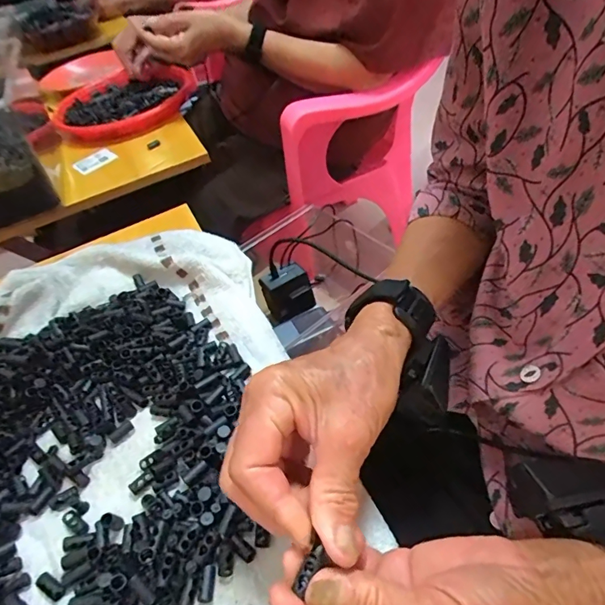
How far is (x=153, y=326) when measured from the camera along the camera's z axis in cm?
38.9

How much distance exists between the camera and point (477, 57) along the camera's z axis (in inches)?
11.15

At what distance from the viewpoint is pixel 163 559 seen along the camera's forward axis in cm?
26.8

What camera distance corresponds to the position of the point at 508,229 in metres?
0.292

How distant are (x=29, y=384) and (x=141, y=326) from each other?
96 millimetres

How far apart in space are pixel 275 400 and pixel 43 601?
8.15 inches

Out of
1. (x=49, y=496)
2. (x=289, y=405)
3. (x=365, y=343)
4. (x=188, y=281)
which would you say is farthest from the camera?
(x=188, y=281)

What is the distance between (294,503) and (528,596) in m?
0.107

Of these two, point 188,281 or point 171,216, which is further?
point 171,216

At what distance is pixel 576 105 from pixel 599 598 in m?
0.236

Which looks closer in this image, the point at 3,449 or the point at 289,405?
the point at 289,405

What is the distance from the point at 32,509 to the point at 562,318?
1.242 feet

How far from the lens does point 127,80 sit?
32.75 inches

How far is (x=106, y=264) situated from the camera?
1.519 feet

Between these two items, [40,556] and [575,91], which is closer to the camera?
[575,91]

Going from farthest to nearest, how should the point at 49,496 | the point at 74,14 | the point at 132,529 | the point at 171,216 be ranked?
the point at 74,14 > the point at 171,216 > the point at 49,496 > the point at 132,529

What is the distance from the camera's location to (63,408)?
362 millimetres

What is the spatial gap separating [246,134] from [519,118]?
2.096ft

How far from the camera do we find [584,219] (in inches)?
10.32

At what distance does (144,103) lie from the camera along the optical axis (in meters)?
0.758

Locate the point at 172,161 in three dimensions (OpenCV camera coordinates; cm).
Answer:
(-23.2, -25.2, 78.9)

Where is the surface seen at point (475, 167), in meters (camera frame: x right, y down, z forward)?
(0.133, -0.103, 0.338)

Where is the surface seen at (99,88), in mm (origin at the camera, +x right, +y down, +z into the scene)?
(-376, -396, 818)
